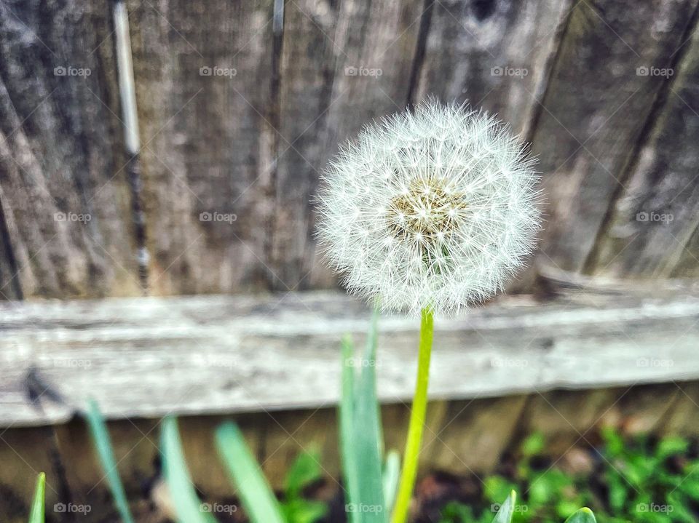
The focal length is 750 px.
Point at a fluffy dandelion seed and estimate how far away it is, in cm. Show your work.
Location: (430, 209)
Endpoints: (325, 248), (533, 169)
Apparent span = sqrt((533 - 325)**2 + (248 - 169)**2) = 222 px
Actual span ~ 4.5 cm
Distance from the camera = focal length * actual span / apparent span = 750 * 4.5 / 222 = 15.2 cm
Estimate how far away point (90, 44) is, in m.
0.183
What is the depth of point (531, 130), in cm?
21.1
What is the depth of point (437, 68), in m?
0.199
